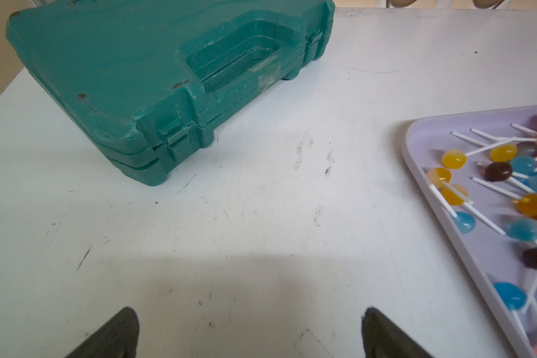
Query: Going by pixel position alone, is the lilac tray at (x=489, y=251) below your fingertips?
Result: no
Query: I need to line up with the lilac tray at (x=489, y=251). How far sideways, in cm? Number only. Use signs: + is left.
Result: -15.7
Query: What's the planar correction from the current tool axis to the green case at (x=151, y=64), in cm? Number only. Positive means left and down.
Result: (6.8, -9.2)
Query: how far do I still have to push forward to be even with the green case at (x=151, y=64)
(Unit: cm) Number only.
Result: 11.3
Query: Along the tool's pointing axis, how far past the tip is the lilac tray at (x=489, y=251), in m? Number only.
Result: 0.053
